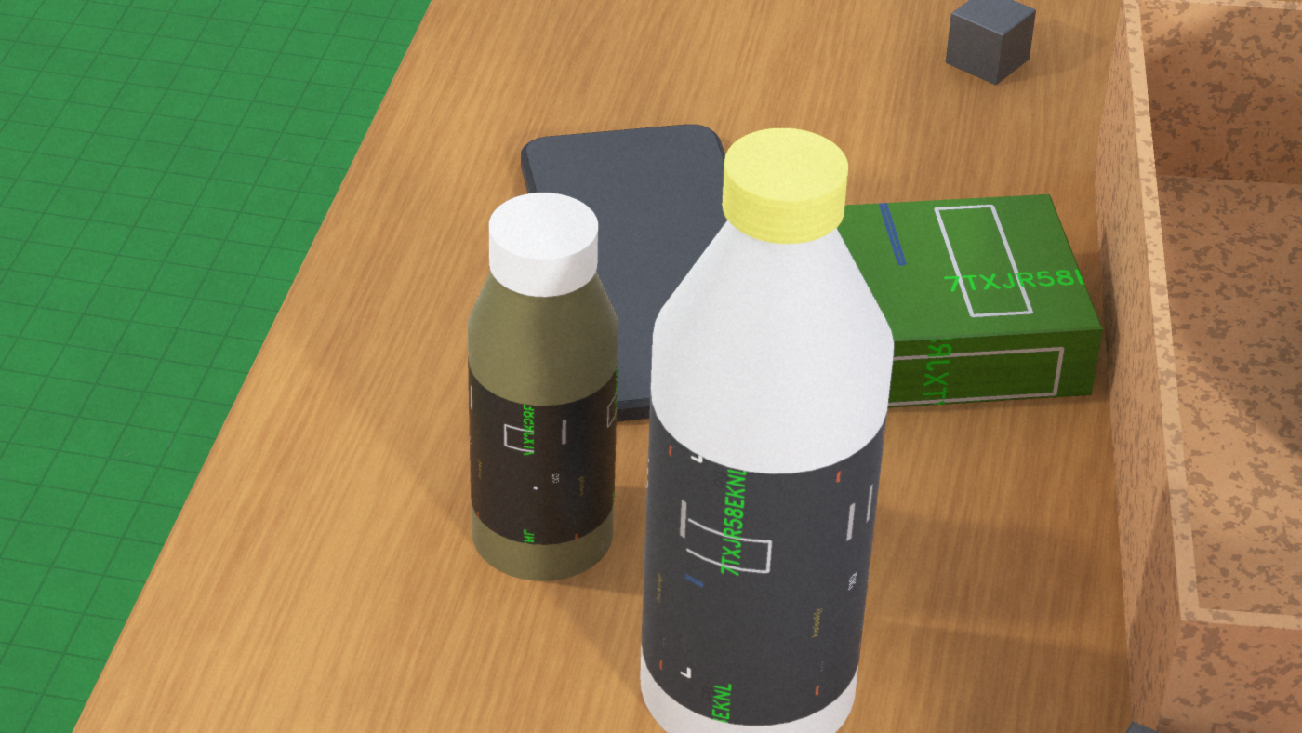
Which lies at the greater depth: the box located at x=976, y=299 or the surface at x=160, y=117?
My answer is the surface at x=160, y=117.
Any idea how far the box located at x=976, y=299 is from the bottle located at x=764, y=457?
Around 8.1 inches.
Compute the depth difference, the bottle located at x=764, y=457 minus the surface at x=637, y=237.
My estimate is -9.5 inches.
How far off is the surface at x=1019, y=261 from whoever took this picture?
It's roughly 34.7 inches from the lens.
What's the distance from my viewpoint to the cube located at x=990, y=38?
Estimated at 39.3 inches.
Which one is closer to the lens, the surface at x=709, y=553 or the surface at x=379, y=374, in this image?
That would be the surface at x=709, y=553.
